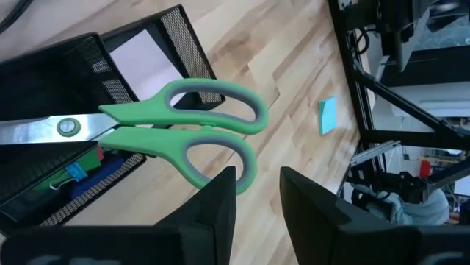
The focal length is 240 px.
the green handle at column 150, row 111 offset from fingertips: Left: 54 millimeters, up: 25 millimeters and forward: 22 millimeters.
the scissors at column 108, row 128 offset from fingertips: Left: 77 millimeters, up: 17 millimeters and forward: 19 millimeters.
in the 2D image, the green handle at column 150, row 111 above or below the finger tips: Above.
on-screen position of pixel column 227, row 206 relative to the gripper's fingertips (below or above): Below.
